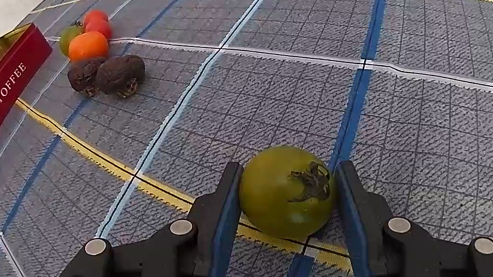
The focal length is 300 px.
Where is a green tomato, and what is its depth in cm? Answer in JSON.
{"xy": [287, 191], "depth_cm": 9.9}
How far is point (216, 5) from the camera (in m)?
0.266
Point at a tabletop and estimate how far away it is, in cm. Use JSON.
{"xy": [436, 67], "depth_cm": 16.2}
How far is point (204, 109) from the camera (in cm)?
17.4
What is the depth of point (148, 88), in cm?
20.0
